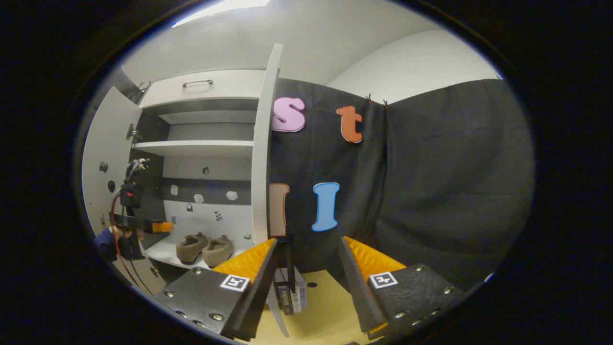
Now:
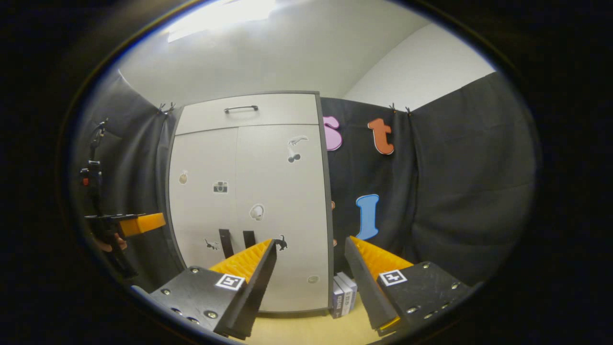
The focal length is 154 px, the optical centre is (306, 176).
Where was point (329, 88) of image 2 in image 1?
[307, 75]
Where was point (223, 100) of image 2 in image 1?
[186, 76]
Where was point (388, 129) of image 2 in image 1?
[358, 118]
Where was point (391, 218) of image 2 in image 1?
[352, 211]
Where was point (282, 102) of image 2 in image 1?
[238, 77]
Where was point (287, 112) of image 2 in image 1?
[239, 86]
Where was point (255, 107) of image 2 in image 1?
[210, 81]
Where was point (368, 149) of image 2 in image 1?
[334, 135]
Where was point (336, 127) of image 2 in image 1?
[301, 109]
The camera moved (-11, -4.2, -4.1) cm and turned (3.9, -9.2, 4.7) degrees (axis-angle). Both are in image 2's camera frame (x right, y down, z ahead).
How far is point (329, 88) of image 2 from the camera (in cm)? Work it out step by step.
Match in image 1: (307, 75)
Lens distortion: too large to triangulate
Depth by eye ≈ 215.0 cm
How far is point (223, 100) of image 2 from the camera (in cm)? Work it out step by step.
Match in image 1: (186, 76)
Lens distortion: too large to triangulate
Depth by eye ≈ 45.7 cm
